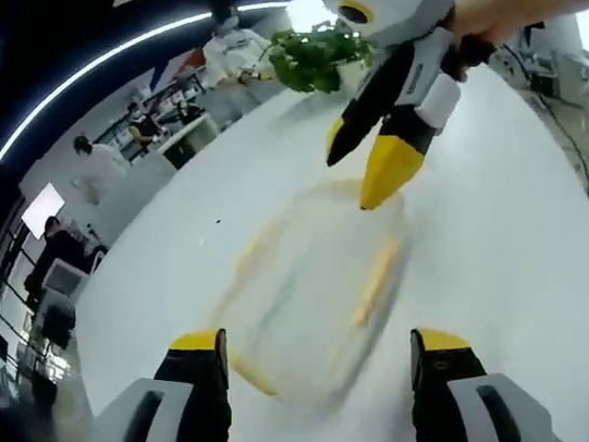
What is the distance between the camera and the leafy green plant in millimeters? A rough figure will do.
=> ~534 mm
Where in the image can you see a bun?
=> not found
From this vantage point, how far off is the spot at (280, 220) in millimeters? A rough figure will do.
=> ~331 mm
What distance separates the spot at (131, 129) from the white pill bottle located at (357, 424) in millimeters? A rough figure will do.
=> can't see any white pill bottle
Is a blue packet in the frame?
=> no
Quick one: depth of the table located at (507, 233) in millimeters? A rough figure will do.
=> ~161 mm
